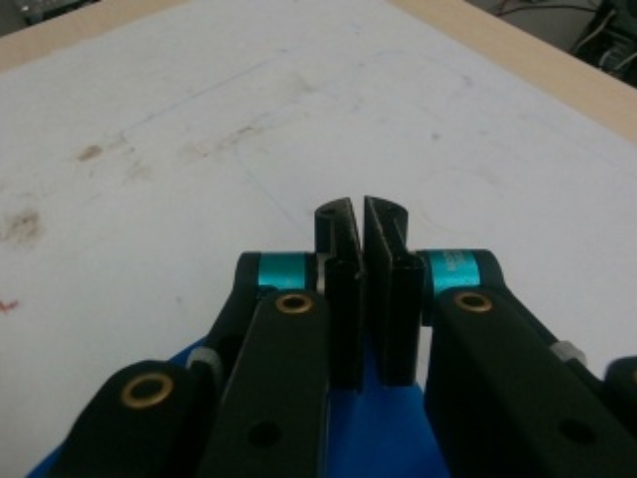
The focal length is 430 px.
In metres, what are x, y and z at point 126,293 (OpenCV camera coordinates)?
(-0.103, 0.029, 0.230)

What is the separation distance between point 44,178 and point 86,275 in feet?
0.30

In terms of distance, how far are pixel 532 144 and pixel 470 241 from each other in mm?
92

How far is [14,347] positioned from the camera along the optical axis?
21.5 cm

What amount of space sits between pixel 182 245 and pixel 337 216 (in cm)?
15.4

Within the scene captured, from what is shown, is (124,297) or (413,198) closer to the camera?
(124,297)

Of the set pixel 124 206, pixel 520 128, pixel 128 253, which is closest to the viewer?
pixel 128 253

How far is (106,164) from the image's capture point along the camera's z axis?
28.6 centimetres

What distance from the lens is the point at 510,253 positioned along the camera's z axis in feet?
0.77

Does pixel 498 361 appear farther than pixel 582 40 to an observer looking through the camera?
No

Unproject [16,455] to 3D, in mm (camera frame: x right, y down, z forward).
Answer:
(-132, 95, 187)

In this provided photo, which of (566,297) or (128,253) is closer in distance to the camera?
(566,297)

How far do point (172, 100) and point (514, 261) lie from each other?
25.9 cm

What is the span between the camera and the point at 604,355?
0.661 feet

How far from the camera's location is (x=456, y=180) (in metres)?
0.27

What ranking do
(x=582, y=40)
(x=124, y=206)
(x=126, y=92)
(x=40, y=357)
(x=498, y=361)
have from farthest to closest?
1. (x=582, y=40)
2. (x=126, y=92)
3. (x=124, y=206)
4. (x=40, y=357)
5. (x=498, y=361)

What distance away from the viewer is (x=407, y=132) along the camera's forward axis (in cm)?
29.0

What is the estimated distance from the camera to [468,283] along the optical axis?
87 millimetres

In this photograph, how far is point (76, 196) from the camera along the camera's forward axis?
0.27m

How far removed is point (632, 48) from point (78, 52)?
4.601 feet

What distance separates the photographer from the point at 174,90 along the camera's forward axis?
0.33 metres

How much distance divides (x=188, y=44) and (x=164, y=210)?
0.18 metres

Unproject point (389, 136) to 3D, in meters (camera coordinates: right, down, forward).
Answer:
(0.047, -0.068, 0.290)
